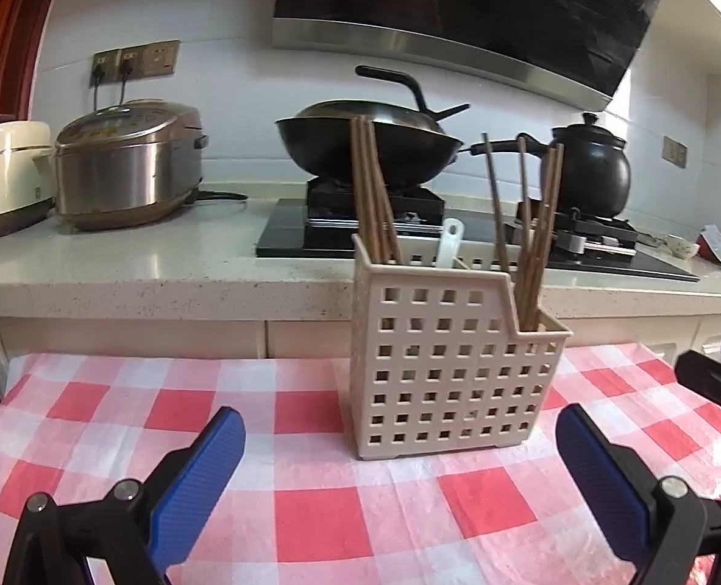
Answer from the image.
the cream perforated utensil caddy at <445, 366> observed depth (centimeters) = 23
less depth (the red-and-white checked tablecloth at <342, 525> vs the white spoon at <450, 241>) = red-and-white checked tablecloth
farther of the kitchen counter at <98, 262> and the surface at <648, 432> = kitchen counter at <98, 262>
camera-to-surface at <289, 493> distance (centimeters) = 22
